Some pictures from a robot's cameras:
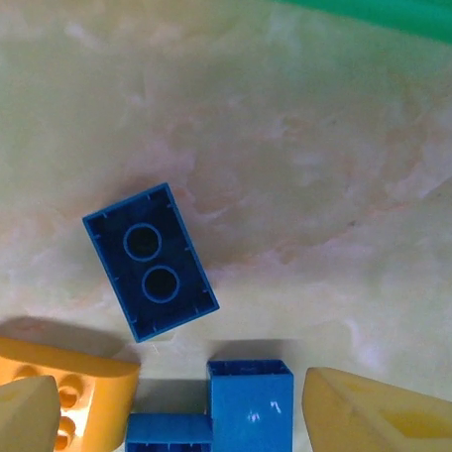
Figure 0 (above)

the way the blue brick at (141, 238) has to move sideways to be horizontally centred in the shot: right.
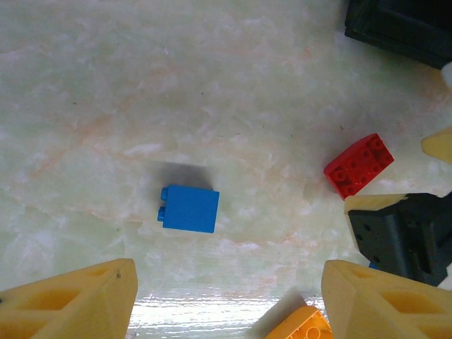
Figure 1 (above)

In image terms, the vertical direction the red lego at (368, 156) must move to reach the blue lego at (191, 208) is down.
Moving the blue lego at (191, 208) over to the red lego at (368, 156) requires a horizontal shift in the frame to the right.
